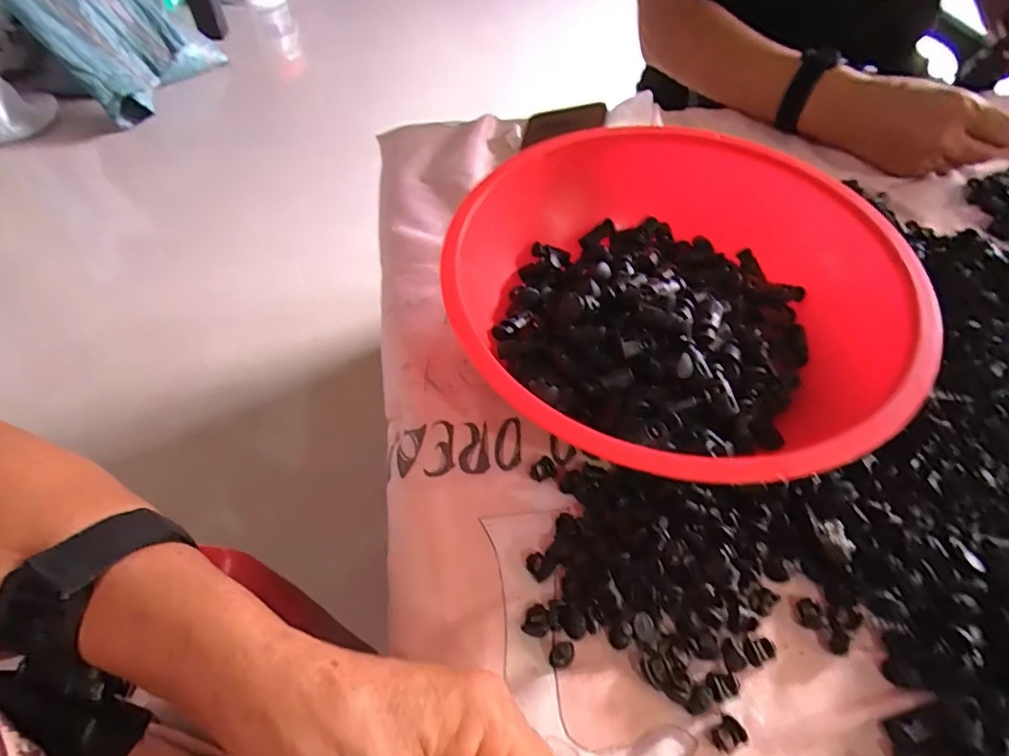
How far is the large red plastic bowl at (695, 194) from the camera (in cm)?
31.5
